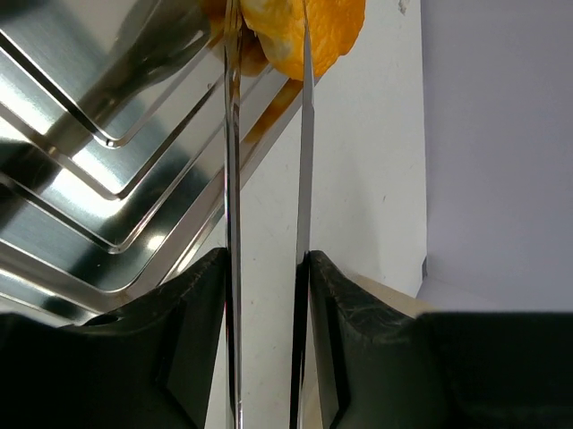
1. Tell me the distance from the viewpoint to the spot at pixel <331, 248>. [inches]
Approximately 17.8 inches.
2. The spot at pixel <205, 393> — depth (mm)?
Somewhere near 106 millimetres.
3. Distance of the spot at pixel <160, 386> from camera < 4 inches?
Yes
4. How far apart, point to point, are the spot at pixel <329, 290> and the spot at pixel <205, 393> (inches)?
~2.0 inches
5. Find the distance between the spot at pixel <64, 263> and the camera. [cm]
The depth is 18.6 centimetres.
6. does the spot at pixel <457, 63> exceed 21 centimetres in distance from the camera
Yes
